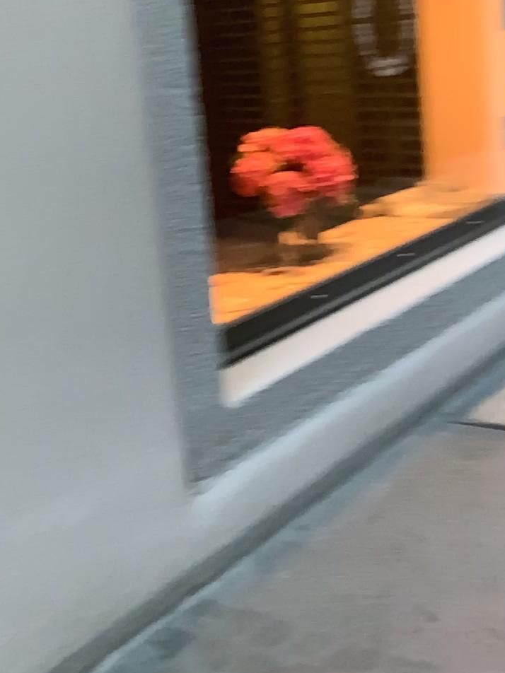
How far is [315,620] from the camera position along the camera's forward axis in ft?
7.72

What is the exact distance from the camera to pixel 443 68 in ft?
14.6

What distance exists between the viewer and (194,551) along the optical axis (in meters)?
2.48

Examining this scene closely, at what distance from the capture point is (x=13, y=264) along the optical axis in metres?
1.99

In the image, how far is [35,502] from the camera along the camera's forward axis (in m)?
2.09

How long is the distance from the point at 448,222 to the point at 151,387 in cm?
178

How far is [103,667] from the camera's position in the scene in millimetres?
2221

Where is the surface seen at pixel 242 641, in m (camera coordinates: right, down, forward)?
(-0.02, 0.60, 2.30)

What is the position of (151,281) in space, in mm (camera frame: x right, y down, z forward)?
(-205, -115, 2318)

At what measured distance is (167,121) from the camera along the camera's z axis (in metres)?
2.30

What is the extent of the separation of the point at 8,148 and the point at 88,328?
39 cm

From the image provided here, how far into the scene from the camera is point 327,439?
292 centimetres

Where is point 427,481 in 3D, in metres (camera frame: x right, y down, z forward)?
(0.45, 0.37, 2.95)

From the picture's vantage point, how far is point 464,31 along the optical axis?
4.36 metres
